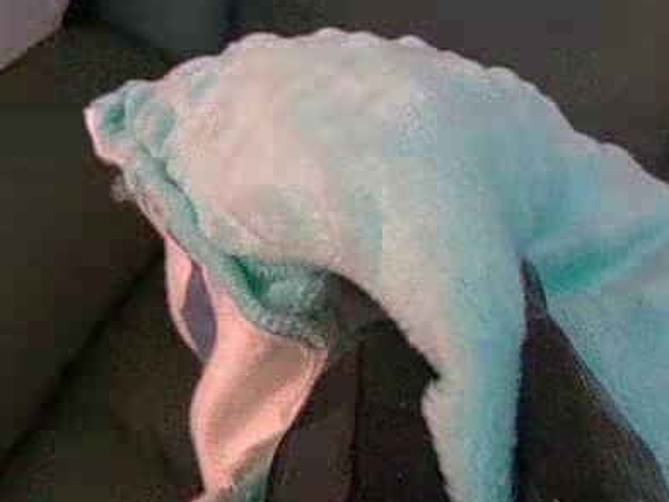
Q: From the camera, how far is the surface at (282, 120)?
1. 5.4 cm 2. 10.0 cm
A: 2.
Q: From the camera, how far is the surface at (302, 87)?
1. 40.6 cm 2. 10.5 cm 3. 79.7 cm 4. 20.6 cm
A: 2.
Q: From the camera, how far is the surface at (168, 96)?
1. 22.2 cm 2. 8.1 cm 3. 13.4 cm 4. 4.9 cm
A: 3.
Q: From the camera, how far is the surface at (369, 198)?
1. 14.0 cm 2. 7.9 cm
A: 2.
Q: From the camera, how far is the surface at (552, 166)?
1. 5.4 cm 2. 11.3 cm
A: 2.
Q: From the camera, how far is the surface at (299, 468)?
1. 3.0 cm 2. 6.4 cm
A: 2.
